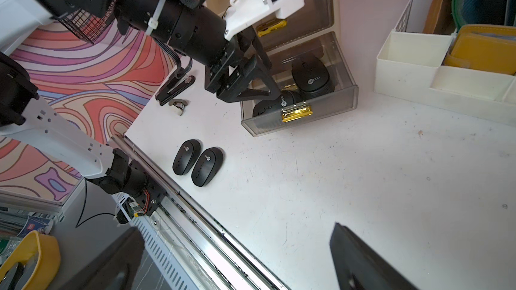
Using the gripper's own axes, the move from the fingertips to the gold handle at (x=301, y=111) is 10.8 cm right, 5.5 cm down and 26.7 cm forward.
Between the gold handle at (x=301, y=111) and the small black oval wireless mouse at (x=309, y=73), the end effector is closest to the gold handle.
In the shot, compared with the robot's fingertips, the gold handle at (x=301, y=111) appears higher.
